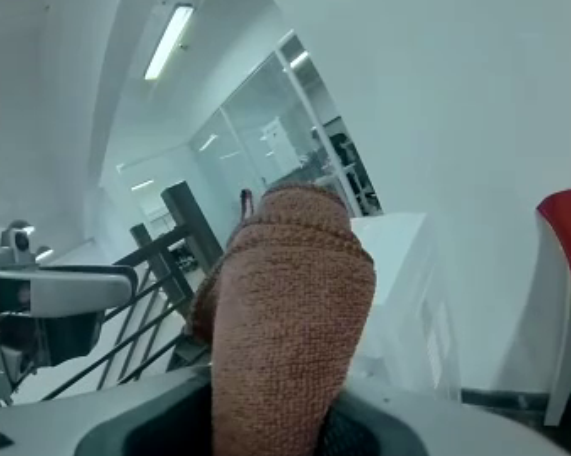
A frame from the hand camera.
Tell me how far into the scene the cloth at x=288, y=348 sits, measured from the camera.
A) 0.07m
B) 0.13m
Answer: A) 0.07m
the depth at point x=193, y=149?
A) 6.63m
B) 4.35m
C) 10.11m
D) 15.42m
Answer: B) 4.35m
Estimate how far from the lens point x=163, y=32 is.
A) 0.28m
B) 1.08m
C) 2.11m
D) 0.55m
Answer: C) 2.11m
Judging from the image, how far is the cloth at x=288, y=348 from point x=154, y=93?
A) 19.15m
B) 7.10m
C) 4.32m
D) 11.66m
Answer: C) 4.32m
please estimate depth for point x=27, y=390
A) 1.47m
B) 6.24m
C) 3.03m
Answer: A) 1.47m
